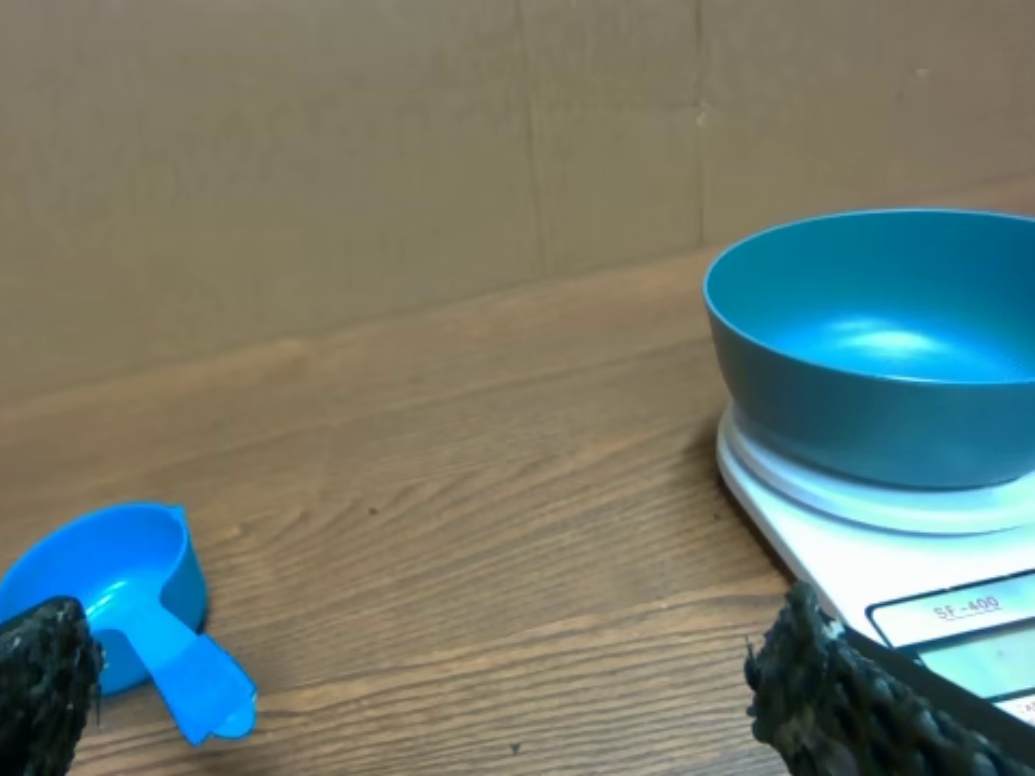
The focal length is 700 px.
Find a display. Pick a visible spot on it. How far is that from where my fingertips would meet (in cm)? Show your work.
Where the fingertips would meet: at (434, 638), depth ≈ 9.5 cm
Display: at (1020, 658), depth ≈ 23.2 cm
Forward = object depth − fingertip depth = 23.2 − 9.5 = 13.7 cm
Right of the fingertips ≈ 19.5 cm
Down from the fingertips ≈ 5.6 cm
Total distance = √(forward² + right² + down²) = √(13.7² + 19.5² + 5.6²) = 24.5 cm
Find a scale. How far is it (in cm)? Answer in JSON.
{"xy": [971, 574], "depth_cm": 25.8}
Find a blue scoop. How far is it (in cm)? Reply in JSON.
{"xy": [119, 561], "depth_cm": 35.4}
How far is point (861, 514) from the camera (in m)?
0.280
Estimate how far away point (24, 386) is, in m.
0.600
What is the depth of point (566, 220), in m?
0.601
